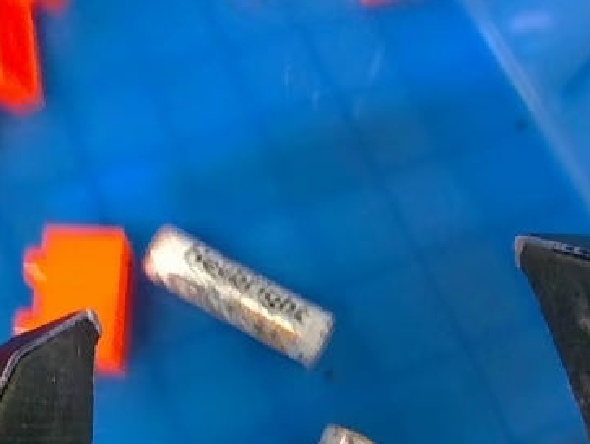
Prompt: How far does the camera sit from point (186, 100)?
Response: 18.3 cm.

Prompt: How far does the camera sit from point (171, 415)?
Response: 14.8 cm.

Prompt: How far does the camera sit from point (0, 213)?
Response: 15.7 cm.

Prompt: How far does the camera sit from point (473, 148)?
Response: 19.7 cm.

